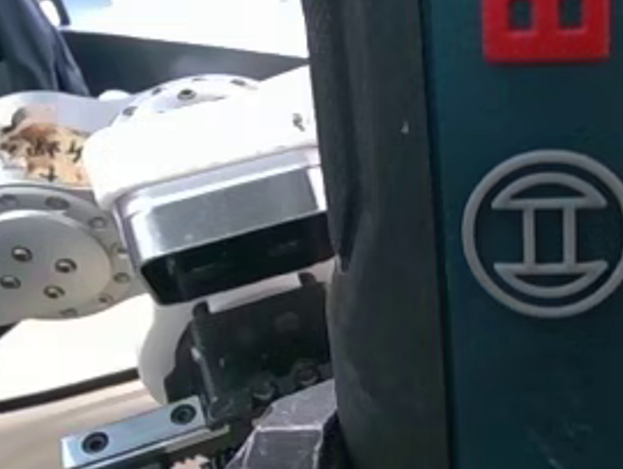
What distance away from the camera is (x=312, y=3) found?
0.066 meters

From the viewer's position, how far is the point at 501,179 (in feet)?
0.197

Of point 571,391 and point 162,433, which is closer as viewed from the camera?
point 571,391

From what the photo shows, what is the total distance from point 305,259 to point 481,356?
101mm

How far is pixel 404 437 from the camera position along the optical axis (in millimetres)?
67

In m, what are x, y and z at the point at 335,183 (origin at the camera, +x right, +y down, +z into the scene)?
(0.002, -0.004, 0.068)

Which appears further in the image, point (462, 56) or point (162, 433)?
point (162, 433)

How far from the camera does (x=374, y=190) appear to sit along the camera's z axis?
2.53 inches

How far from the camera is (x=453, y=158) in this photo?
6.1 centimetres

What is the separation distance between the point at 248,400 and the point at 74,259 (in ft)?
0.323

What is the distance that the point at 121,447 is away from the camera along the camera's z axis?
0.166m

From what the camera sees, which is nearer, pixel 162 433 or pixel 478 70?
pixel 478 70

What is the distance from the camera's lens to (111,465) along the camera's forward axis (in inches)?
6.41

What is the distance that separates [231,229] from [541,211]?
99mm

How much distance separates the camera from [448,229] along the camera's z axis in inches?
2.43

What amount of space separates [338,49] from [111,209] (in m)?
0.109

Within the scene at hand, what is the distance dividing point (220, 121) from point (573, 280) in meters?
0.123

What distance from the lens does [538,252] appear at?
60 mm

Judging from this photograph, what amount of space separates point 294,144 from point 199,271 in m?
0.028

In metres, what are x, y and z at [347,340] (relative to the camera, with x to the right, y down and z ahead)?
(0.003, 0.008, 0.070)

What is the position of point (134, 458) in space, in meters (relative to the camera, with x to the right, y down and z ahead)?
(-0.030, 0.039, 0.165)
